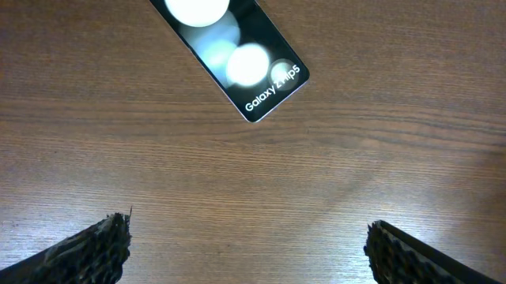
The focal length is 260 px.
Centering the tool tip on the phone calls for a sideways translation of two centimetres to the left.
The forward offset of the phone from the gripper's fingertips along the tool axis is seventeen centimetres.
